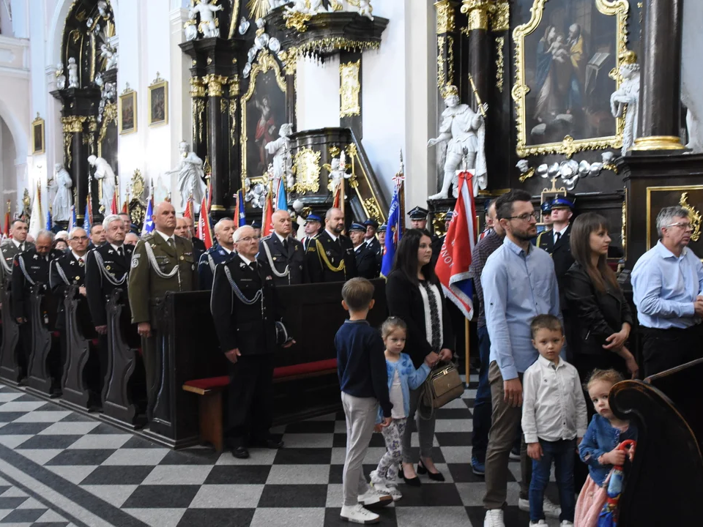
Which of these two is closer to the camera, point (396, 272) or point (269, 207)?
point (396, 272)

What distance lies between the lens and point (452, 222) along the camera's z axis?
6166mm

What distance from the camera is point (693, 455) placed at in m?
2.41

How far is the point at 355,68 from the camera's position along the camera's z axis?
1037cm

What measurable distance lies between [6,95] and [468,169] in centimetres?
1607

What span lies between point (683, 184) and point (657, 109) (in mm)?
826

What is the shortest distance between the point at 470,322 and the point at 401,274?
3928 millimetres

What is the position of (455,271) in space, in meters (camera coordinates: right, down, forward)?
(0.85, 0.06, 5.58)

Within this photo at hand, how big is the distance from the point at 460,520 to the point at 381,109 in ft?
24.2

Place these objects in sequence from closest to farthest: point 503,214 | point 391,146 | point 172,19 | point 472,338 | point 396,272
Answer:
point 503,214, point 396,272, point 472,338, point 391,146, point 172,19

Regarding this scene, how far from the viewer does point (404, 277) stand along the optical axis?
4.02 metres

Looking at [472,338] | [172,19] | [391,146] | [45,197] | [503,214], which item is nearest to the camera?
[503,214]

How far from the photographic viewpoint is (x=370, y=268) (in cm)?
824

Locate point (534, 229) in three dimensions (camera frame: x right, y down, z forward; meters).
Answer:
(0.91, -0.17, 3.40)

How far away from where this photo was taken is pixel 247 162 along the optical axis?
13825 mm

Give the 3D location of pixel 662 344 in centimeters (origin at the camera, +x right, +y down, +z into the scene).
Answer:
(190, 50, 420)

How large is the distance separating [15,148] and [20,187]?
2.68 m

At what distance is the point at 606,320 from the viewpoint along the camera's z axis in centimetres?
376

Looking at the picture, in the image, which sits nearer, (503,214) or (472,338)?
(503,214)

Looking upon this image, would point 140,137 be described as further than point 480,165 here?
Yes

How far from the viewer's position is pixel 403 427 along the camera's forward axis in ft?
12.8

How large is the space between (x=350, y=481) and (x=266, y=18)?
900 centimetres

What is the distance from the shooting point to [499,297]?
3.28 metres
